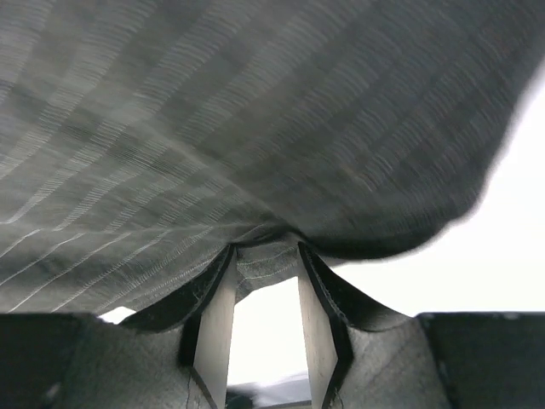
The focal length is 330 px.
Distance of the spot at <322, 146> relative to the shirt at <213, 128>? around 1.4 inches
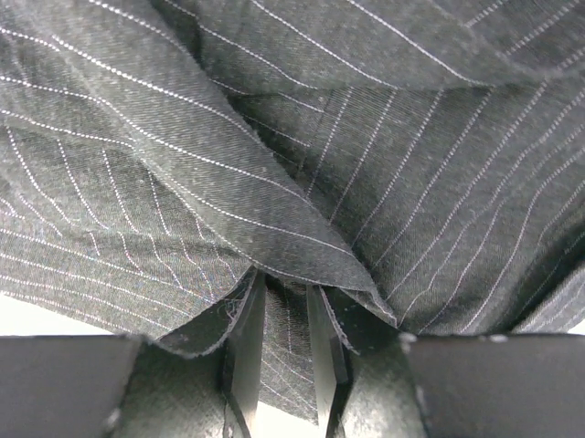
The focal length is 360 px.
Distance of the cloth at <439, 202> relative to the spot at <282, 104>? around 2.4 inches
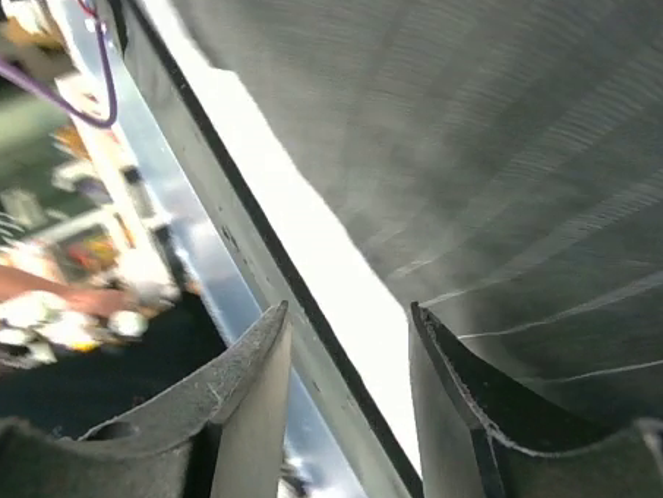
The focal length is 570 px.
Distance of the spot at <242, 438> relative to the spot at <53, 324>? around 35.8 inches
